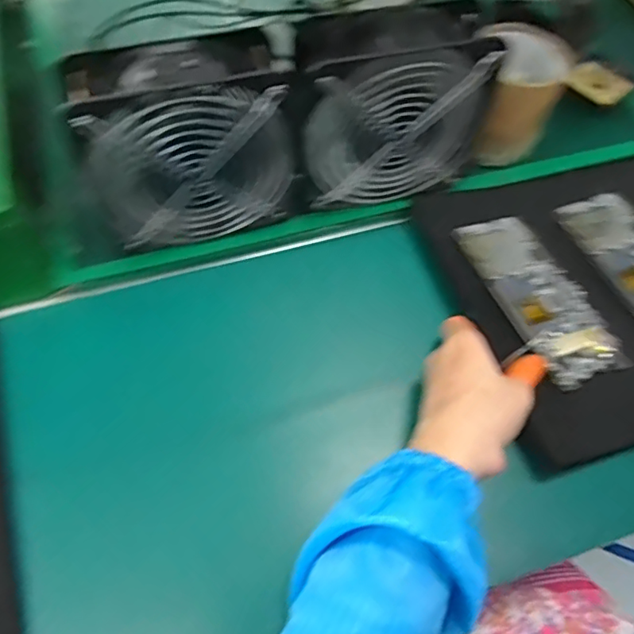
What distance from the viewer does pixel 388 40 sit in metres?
0.373

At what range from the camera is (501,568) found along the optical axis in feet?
1.172

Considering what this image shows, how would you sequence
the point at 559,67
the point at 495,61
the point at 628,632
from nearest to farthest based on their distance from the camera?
the point at 495,61, the point at 628,632, the point at 559,67

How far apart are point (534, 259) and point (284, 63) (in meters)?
0.252

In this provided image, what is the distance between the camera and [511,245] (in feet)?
1.499

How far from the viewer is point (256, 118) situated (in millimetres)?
368

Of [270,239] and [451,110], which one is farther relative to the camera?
[270,239]

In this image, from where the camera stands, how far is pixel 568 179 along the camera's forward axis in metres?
0.503

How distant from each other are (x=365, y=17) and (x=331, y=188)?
4.98 inches

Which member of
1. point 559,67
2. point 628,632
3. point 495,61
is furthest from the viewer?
point 559,67

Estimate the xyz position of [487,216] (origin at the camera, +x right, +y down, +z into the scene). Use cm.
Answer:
(14.8, -8.7, 47.2)

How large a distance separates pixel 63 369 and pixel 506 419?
0.339 meters

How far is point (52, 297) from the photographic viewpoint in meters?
0.436

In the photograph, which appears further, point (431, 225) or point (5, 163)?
point (431, 225)

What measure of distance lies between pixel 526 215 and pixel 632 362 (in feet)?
0.492

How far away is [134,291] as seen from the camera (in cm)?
46.9

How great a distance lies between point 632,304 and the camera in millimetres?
438

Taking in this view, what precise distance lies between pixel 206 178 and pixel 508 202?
0.262 m

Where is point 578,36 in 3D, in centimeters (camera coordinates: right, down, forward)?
(27.6, -29.6, 57.3)

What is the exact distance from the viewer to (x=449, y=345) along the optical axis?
37.7cm

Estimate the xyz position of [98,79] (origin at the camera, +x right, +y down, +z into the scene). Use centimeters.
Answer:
(-13.9, -15.2, 34.7)

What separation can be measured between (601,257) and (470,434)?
23.4 cm
